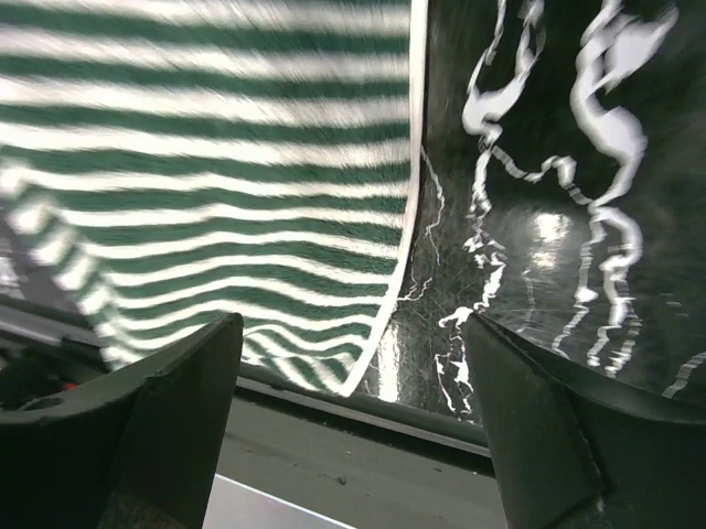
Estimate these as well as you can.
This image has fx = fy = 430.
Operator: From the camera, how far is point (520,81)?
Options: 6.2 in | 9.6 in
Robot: 6.2 in
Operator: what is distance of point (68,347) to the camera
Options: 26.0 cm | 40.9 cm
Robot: 40.9 cm
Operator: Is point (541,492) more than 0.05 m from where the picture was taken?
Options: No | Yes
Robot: Yes
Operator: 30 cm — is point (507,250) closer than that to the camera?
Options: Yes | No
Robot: Yes
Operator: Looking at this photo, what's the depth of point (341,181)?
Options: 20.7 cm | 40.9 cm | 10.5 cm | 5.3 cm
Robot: 20.7 cm
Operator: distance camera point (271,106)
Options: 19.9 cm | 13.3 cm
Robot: 19.9 cm
